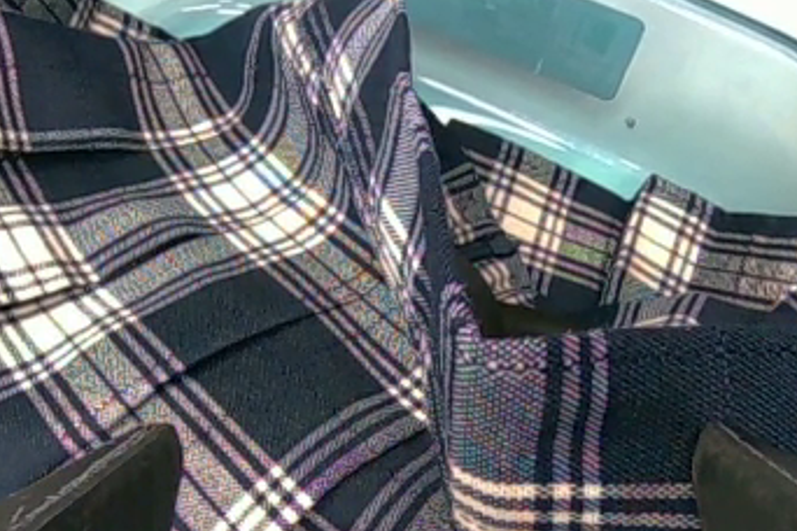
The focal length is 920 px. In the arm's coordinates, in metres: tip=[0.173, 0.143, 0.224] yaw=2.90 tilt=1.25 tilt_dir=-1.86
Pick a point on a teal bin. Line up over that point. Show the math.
Teal bin: at (623, 17)
Where the gripper would land: (432, 451)
Error right in the image ~ 0.095 m
Error up in the image ~ 0.215 m
Image right, in the arm's axes = (cos(yaw), sin(yaw)) = (cos(2.90), sin(2.90)) = (-0.971, 0.239)
Image up, in the arm's axes = (-sin(yaw), cos(yaw)) = (-0.239, -0.971)
Move = error right * image right + error up * image up = 0.095 * (-0.971, 0.239) + 0.215 * (-0.239, -0.971) = (-0.144, -0.186) m
Target = tip + move = (0.173, 0.143) + (-0.144, -0.186) = (0.029, -0.043) m
Length of the move = sqrt((-0.144)**2 + (-0.186)**2) = 0.235 m
Lined up to begin with (within 0.02 m)? 0.235 >= 0.02, so no
